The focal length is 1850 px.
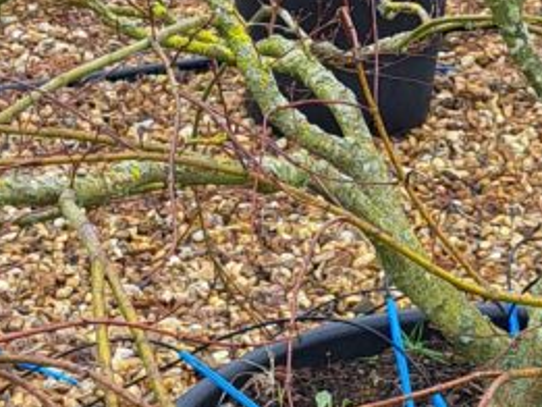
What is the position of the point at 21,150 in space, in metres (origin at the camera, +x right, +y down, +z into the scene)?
(-0.39, -0.08, 2.94)

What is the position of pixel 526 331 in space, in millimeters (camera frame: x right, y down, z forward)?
(345, 172, 2481)

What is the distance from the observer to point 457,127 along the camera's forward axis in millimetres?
4480

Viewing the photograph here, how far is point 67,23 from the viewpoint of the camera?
196 inches

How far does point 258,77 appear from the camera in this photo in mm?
2264

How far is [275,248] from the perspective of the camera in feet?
13.1

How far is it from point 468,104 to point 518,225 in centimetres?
58

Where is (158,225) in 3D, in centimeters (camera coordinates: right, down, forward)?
(-25, 5, 412)

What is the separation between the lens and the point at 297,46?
2.37m

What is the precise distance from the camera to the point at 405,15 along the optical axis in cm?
442

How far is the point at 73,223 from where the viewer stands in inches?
76.9

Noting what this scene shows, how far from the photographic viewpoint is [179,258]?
159 inches

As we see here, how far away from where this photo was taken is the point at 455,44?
16.0ft
